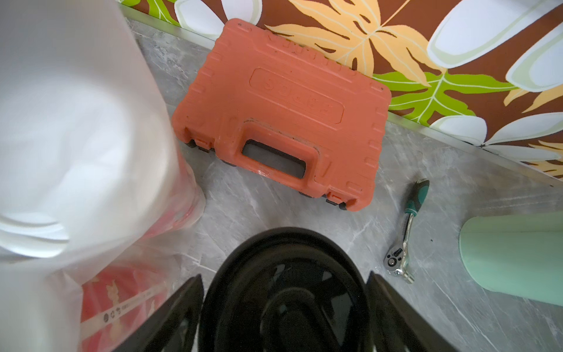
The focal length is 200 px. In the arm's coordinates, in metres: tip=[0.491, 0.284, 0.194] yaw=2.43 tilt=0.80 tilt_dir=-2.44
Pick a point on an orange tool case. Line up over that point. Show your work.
Orange tool case: at (268, 93)
Where the gripper would land: (281, 288)
Offset right in the image ≈ 0.000 m
Offset up in the image ≈ 0.197 m
Image right, in the arm's axes = (cos(yaw), sin(yaw)) = (cos(2.43), sin(2.43)) = (-0.757, 0.653)
Image up, in the arm's axes = (-sin(yaw), cos(yaw)) = (-0.653, -0.757)
Move = offset right × image right + offset up × image up = 0.000 × (-0.757, 0.653) + 0.197 × (-0.653, -0.757) = (-0.129, -0.149) m
Goal = tip + move = (0.491, 0.284) + (-0.129, -0.149) = (0.362, 0.135) m
Distance to move = √((-0.129)² + (-0.149)²) = 0.197 m
Lined up before moving (within 0.02 m)? 0.197 ≥ 0.02, so no
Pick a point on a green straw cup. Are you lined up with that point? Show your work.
Green straw cup: at (511, 247)
Where the gripper would land: (281, 288)
Offset right in the image ≈ 0.317 m
Offset up in the image ≈ 0.018 m
Image right, in the arm's axes = (cos(yaw), sin(yaw)) = (cos(2.43), sin(2.43)) = (-0.757, 0.653)
Image up, in the arm's axes = (-sin(yaw), cos(yaw)) = (-0.653, -0.757)
Move = offset right × image right + offset up × image up = 0.317 × (-0.757, 0.653) + 0.018 × (-0.653, -0.757) = (-0.252, 0.193) m
Goal = tip + move = (0.491, 0.284) + (-0.252, 0.193) = (0.239, 0.477) m
Distance to move = √((-0.252)² + 0.193²) = 0.317 m
Lined up (within 0.02 m)? 0.317 ≥ 0.02, so no
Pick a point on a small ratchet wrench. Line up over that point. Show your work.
Small ratchet wrench: at (396, 260)
Where the gripper would land: (281, 288)
Offset right in the image ≈ 0.187 m
Offset up in the image ≈ 0.001 m
Image right, in the arm's axes = (cos(yaw), sin(yaw)) = (cos(2.43), sin(2.43)) = (-0.757, 0.653)
Image up, in the arm's axes = (-sin(yaw), cos(yaw)) = (-0.653, -0.757)
Move = offset right × image right + offset up × image up = 0.187 × (-0.757, 0.653) + 0.001 × (-0.653, -0.757) = (-0.142, 0.121) m
Goal = tip + move = (0.491, 0.284) + (-0.142, 0.121) = (0.349, 0.405) m
Distance to move = √((-0.142)² + 0.121²) = 0.187 m
Lined up before moving (within 0.02 m)? 0.187 ≥ 0.02, so no
